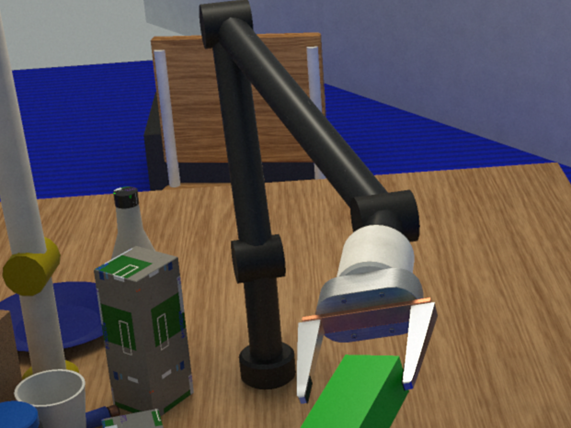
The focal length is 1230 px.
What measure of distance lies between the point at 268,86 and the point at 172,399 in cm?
40.1

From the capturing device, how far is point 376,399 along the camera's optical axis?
92.3 centimetres

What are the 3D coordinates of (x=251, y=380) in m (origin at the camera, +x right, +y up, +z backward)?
(-0.041, -0.203, -1.500)

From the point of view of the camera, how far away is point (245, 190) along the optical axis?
1443 mm

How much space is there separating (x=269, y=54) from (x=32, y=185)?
310mm

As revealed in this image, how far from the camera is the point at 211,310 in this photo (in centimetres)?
170.2

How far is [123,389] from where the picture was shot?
4.818ft

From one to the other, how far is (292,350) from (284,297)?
0.210 metres

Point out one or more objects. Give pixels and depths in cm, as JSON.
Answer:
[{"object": "plug", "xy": [100, 414], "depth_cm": 144.5}, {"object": "cup", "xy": [59, 416], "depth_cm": 132.9}, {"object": "box", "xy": [144, 330], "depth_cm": 141.0}]

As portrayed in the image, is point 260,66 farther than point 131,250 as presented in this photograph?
No

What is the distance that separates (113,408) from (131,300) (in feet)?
0.475

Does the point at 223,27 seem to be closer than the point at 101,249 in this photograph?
Yes

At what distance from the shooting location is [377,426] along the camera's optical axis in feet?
3.028

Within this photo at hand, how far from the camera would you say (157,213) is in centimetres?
203.2

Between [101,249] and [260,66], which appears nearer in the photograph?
[260,66]

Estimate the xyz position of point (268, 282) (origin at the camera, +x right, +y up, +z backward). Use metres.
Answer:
(-0.020, -0.081, -1.460)

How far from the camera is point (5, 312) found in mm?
1367

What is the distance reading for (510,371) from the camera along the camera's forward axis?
59.11 inches
